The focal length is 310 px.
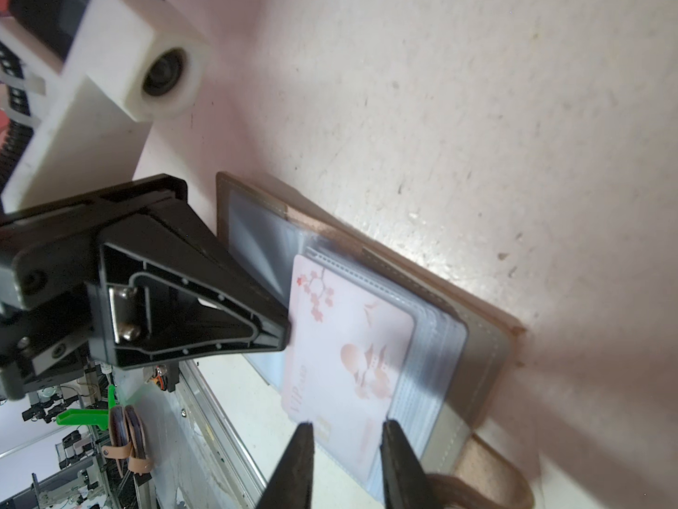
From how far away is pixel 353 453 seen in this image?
133 mm

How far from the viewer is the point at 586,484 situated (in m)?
0.080

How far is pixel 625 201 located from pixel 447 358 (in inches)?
2.27

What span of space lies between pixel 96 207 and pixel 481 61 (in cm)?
14.7

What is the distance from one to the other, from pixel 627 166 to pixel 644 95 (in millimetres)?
13

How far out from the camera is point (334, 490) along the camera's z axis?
0.172 meters

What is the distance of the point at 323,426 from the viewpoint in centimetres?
14.2

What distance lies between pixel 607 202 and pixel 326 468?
6.92 inches

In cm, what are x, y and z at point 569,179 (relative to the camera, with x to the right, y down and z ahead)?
(5.3, -1.6, 7.0)

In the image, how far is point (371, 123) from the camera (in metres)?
0.104

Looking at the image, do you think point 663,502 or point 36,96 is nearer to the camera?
point 663,502

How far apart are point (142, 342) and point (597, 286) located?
0.167 m

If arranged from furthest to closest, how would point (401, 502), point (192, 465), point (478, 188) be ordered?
1. point (192, 465)
2. point (478, 188)
3. point (401, 502)

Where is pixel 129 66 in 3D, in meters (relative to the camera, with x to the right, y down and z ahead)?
(-0.065, -0.055, 0.100)

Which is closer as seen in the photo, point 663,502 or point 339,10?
point 663,502

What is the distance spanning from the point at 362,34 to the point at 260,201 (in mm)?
80

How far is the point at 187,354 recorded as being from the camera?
145 millimetres

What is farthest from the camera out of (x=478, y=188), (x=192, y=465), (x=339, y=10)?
(x=192, y=465)

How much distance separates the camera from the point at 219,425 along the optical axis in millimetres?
289

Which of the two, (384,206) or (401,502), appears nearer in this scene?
(401,502)

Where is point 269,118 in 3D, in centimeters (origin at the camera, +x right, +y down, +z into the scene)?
(-3.1, -5.7, 14.3)

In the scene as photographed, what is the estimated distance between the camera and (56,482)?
229.8cm

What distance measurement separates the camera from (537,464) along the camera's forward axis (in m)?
0.088
